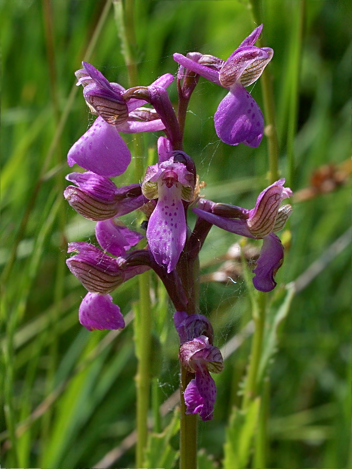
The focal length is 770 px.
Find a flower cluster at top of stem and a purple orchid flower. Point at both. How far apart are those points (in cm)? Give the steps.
Flower cluster at top of stem: at (167, 200), depth ~ 12.8 cm
Purple orchid flower: at (235, 79), depth ~ 13.2 cm
Gap in the image plane ~ 2.4 cm
Depth gap = 13.2 - 12.8 = 0.4 cm
Distance = sqrt(gap in the image plane**2 + depth gap**2) = sqrt(2.4**2 + 0.4**2) = 2.4 cm
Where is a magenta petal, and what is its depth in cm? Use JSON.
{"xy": [167, 228], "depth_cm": 12.4}
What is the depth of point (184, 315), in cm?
13.2
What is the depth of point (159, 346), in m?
0.160
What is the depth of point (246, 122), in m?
0.127
